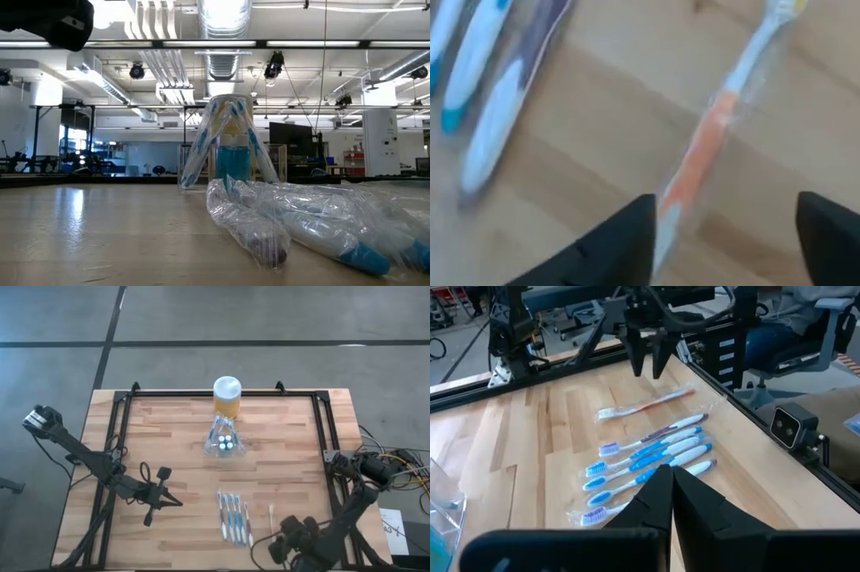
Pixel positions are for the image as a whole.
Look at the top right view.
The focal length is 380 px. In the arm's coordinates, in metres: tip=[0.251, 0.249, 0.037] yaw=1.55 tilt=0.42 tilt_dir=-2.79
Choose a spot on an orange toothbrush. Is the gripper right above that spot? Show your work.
Orange toothbrush: pixel (729, 116)
Going straight down, the gripper lands at: (743, 197)
Offset right in the image ≈ -0.006 m
Offset up in the image ≈ 0.033 m
Image right, in the arm's axes = (cos(yaw), sin(yaw)) = (cos(1.55), sin(1.55)) = (0.021, 1.000)
Image up, in the arm's axes = (-sin(yaw), cos(yaw)) = (-1.000, 0.021)
Move = offset right × image right + offset up × image up = -0.006 × (0.021, 1.000) + 0.033 × (-1.000, 0.021) = (-0.033, -0.005) m
Goal = tip + move = (0.251, 0.249) + (-0.033, -0.005) = (0.218, 0.244) m
Distance to move = √((-0.033)² + (-0.005)²) = 0.033 m
Lined up (within 0.02 m)? 0.033 ≥ 0.02, so no
